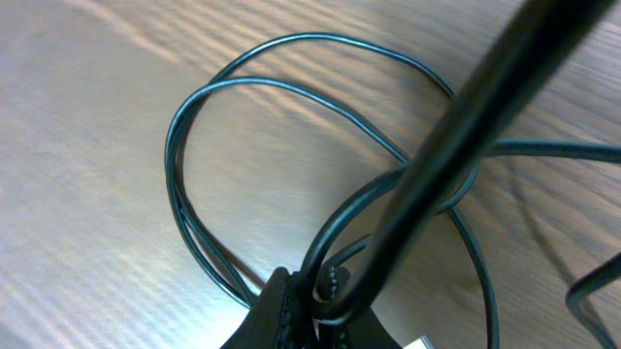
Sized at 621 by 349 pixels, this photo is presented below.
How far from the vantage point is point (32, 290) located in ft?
0.62

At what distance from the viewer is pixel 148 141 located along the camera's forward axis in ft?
0.66

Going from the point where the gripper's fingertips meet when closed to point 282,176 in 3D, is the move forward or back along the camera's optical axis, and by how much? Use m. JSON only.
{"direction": "forward", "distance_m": 0.090}

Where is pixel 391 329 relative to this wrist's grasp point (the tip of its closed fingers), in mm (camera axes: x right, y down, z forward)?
(42, 46, 66)

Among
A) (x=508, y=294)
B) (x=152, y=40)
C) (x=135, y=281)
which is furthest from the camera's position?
(x=152, y=40)

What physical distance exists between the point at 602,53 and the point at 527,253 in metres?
0.12

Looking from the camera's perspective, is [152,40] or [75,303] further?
[152,40]

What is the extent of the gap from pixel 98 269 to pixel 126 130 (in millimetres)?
87

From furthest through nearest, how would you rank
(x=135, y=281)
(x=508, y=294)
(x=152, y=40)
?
(x=152, y=40)
(x=135, y=281)
(x=508, y=294)

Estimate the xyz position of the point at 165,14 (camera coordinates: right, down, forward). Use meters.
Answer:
(-0.103, -0.113, 0.219)

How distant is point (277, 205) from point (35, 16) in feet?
0.77

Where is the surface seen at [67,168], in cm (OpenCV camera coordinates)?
(-15.9, -0.4, 20.3)

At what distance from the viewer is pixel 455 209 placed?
168 mm

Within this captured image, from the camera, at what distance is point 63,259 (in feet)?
0.62

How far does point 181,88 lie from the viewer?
205 mm

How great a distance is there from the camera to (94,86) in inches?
8.39

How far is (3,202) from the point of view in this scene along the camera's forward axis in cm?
20.3

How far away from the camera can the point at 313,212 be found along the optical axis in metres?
0.18

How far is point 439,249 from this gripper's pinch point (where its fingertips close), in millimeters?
99

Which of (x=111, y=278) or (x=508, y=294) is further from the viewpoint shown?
(x=111, y=278)

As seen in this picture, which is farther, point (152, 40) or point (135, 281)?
point (152, 40)

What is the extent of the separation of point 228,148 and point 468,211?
0.14m

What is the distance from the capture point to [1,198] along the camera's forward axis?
0.668 ft

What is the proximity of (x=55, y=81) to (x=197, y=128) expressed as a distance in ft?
0.38

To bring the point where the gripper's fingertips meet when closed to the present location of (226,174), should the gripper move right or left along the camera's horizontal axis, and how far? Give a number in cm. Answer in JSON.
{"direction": "left", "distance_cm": 5.1}

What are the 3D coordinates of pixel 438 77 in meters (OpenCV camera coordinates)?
(0.074, -0.058, 0.185)

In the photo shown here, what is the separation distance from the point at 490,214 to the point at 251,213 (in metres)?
0.13
